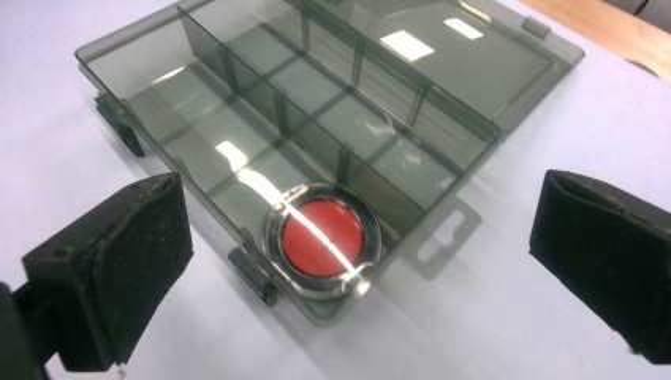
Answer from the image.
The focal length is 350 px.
From the camera's point of view, is the spot at (598, 129) more than 16 cm away?
=> yep
nearer the camera? the spot at (341, 127) or the spot at (448, 341)
=> spot at (448, 341)
depth check: the spot at (204, 138) vs the spot at (458, 209), which is farther
=> spot at (204, 138)
